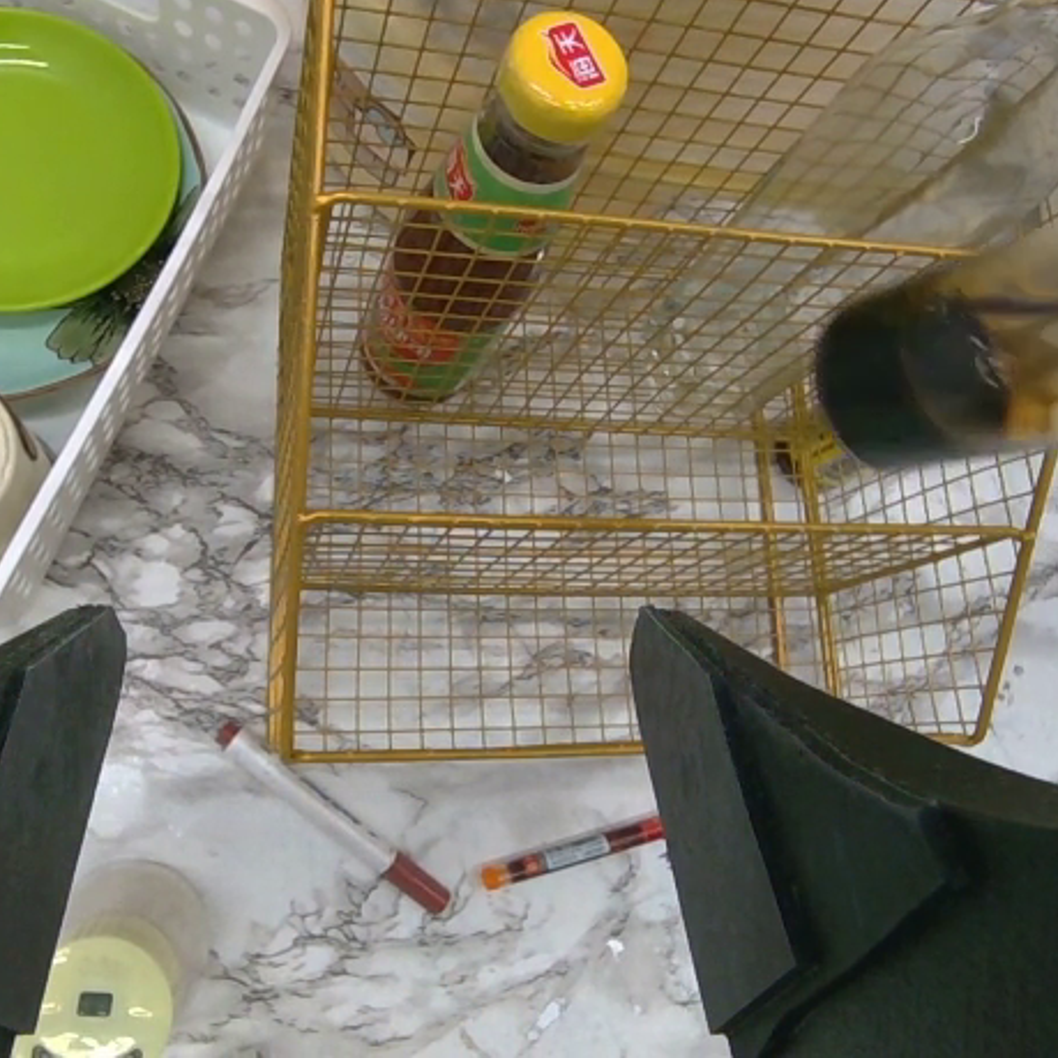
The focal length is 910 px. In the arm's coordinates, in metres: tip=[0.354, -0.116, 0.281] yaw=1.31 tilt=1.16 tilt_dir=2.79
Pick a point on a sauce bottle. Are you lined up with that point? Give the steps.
Sauce bottle: pixel (457, 284)
Going straight down, the gripper lands at: (279, 720)
Gap right in the picture ≈ 0.045 m
Gap up in the picture ≈ 0.133 m
Picture right, in the arm's axes = (cos(yaw), sin(yaw)) = (cos(1.31), sin(1.31)) = (0.258, 0.966)
Picture up, in the arm's axes = (-sin(yaw), cos(yaw)) = (-0.966, 0.258)
Move = gap right × picture right + gap up × picture up = 0.045 × (0.258, 0.966) + 0.133 × (-0.966, 0.258) = (-0.117, 0.078) m
Target = tip + move = (0.354, -0.116) + (-0.117, 0.078) = (0.237, -0.038) m
Length of the move = √((-0.117)² + 0.078²) = 0.141 m
Lined up (within 0.02 m)? 0.141 ≥ 0.02, so no
